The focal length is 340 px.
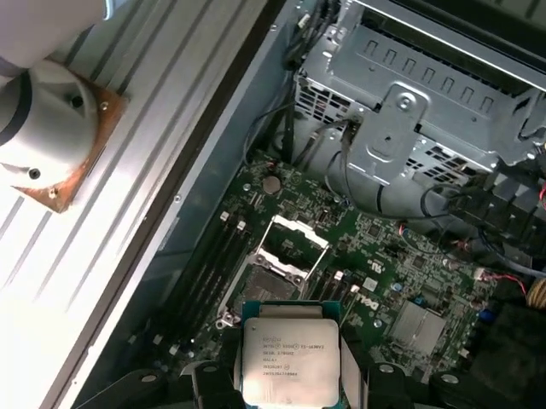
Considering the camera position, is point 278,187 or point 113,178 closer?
point 278,187

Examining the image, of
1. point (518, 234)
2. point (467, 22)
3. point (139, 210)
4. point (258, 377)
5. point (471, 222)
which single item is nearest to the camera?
point (258, 377)

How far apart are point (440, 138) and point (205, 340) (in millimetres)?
309

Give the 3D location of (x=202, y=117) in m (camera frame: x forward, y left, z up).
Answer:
(0.232, 0.047, 0.062)

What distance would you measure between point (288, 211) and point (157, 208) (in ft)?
0.580

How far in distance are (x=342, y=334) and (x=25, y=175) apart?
39.1 cm

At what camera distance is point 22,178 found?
0.373 metres

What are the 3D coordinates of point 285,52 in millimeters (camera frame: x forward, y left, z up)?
(317, -13, 146)

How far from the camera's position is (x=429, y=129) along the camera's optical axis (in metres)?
0.297

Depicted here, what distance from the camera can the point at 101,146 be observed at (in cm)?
40.6

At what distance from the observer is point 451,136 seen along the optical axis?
0.969 feet

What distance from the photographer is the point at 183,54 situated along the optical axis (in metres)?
0.419

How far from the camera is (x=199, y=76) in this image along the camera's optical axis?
41.5 cm

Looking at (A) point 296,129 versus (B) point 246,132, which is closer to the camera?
(B) point 246,132

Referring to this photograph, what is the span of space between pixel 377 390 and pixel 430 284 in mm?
304

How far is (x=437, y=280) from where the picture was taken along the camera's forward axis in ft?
1.194

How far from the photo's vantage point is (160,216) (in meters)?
0.227

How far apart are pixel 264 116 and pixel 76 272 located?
286 millimetres

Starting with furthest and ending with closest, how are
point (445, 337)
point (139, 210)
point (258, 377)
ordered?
point (139, 210) → point (445, 337) → point (258, 377)

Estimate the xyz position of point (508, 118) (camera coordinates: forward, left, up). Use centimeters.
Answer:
(28.8, -20.4, 7.7)

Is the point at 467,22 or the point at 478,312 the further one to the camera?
the point at 478,312

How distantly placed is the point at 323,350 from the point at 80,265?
354 mm

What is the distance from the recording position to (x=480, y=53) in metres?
0.237
